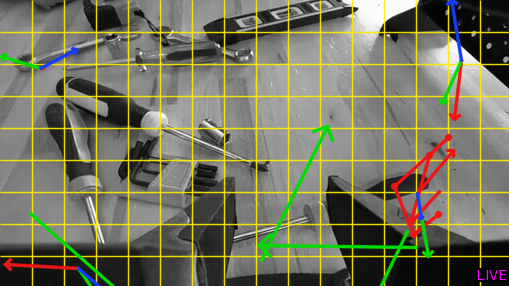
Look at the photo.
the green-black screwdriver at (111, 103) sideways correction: Left 142 millimeters
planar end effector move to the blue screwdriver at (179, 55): Left 101 millimeters / up 47 millimeters
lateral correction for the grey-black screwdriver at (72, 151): Left 159 millimeters
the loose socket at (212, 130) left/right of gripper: Left
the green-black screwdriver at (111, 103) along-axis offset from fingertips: 129 millimeters
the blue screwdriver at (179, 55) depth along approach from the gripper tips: 210 millimeters
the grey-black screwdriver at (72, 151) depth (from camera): 201 millimeters
